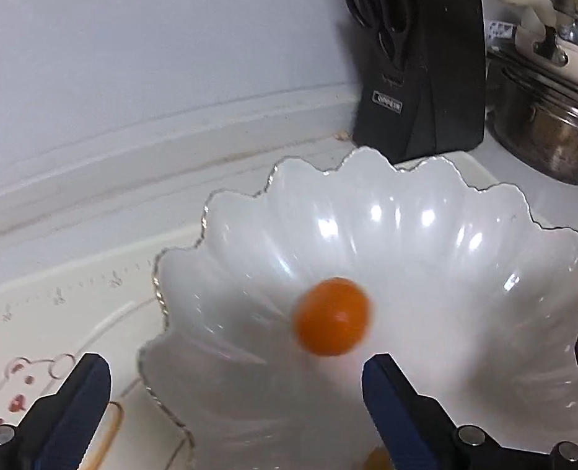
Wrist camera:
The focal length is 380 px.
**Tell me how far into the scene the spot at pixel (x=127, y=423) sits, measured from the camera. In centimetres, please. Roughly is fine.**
19 cm

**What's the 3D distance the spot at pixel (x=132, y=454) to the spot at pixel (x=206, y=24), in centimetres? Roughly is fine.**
37 cm

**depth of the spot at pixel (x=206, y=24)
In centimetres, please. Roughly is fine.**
33 cm

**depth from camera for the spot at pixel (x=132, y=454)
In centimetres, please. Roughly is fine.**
17 cm

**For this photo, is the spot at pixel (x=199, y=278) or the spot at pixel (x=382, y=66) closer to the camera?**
The spot at pixel (x=199, y=278)

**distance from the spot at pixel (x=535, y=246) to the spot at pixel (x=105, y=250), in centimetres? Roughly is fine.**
35 cm

